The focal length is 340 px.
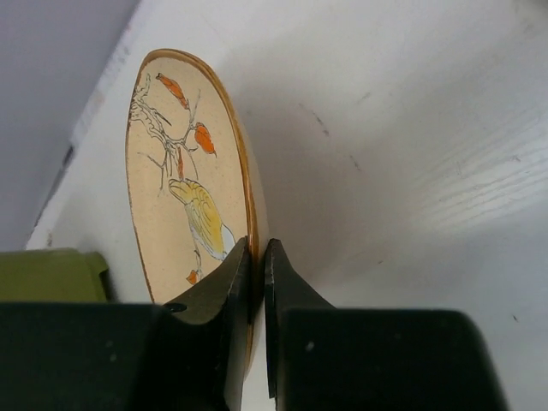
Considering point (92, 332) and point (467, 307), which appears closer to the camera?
point (92, 332)

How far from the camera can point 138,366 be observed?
3.9cm

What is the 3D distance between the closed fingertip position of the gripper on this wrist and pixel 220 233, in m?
0.050

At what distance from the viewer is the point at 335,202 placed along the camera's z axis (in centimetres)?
21.2

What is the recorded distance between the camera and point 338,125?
0.208 m

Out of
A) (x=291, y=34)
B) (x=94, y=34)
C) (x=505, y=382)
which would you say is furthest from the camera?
(x=94, y=34)

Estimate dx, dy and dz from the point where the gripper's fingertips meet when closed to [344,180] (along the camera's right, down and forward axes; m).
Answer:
(0.050, -0.035, 0.058)

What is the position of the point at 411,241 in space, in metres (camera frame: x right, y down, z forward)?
(0.075, 0.017, 0.182)

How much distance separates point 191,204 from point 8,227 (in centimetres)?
67.6

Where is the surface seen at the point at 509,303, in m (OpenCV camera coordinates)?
(0.109, 0.043, 0.154)

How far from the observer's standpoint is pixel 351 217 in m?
0.205

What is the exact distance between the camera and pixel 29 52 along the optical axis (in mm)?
387

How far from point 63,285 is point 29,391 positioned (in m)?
0.414

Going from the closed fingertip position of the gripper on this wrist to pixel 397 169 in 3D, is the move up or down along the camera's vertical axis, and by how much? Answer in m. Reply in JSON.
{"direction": "up", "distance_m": 0.039}

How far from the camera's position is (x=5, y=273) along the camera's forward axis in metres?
0.342

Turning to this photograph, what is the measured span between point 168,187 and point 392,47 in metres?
0.169

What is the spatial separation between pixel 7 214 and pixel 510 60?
0.796m

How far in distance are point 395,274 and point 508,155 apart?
0.081 metres

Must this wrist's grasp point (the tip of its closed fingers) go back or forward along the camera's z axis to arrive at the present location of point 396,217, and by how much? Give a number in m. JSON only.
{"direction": "forward", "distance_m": 0.037}

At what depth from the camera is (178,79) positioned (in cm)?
18.9

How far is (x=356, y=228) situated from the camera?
203 mm

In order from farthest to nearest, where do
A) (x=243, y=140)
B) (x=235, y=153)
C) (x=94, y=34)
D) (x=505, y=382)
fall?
(x=94, y=34) → (x=235, y=153) → (x=243, y=140) → (x=505, y=382)

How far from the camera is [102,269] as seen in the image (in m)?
0.422

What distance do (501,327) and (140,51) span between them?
0.404 m

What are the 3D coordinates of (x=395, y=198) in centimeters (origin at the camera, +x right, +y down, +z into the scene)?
(6.8, -0.7, 18.7)

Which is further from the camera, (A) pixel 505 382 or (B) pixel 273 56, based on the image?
(B) pixel 273 56

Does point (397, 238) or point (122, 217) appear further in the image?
point (122, 217)
